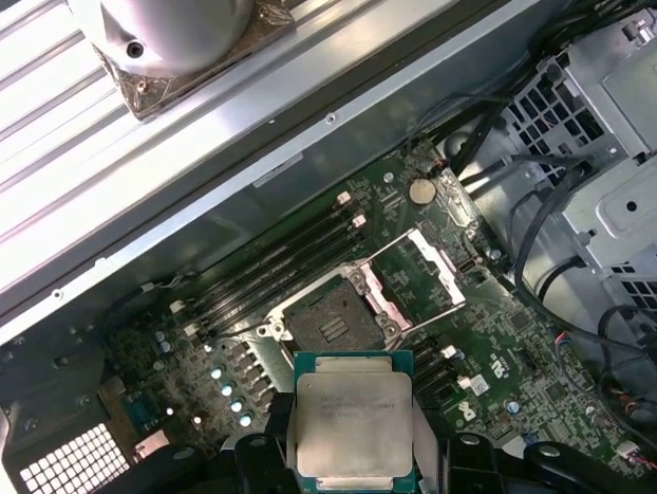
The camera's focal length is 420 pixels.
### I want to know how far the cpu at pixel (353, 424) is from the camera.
15.3 cm

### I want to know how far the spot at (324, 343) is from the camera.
31.4 cm

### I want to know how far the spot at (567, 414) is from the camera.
30.9 cm

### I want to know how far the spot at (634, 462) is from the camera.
30.4 cm

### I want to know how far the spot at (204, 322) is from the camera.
31.6 cm

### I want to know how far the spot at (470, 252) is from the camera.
32.0 cm

